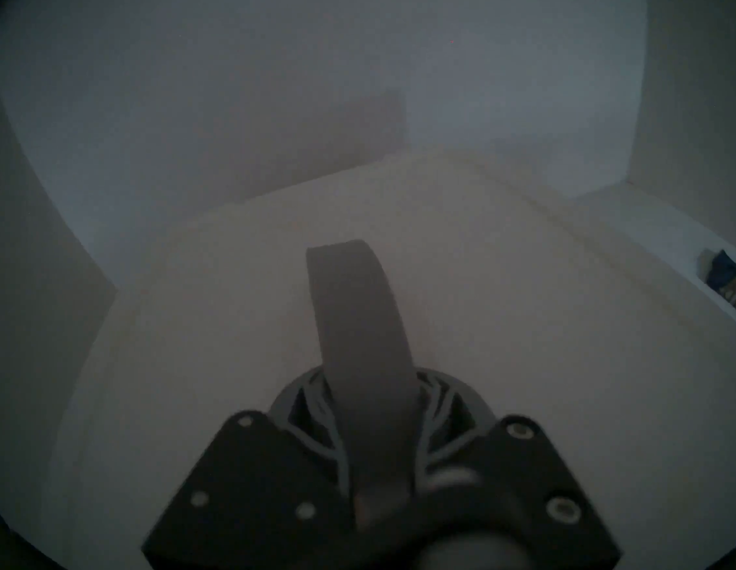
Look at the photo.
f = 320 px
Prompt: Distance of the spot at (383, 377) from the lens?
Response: About 10.6 centimeters.

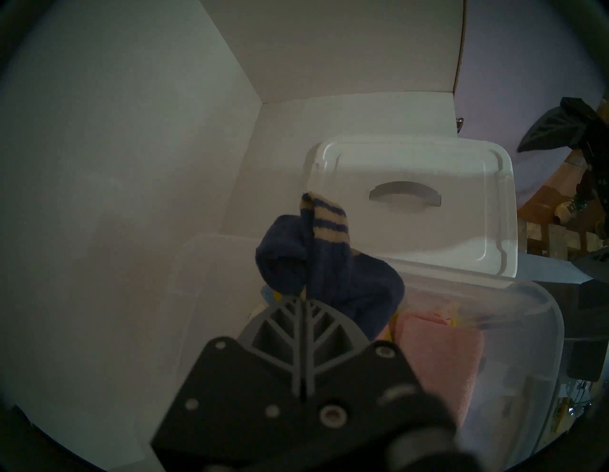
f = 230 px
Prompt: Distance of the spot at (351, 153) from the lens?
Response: About 50.3 centimeters.

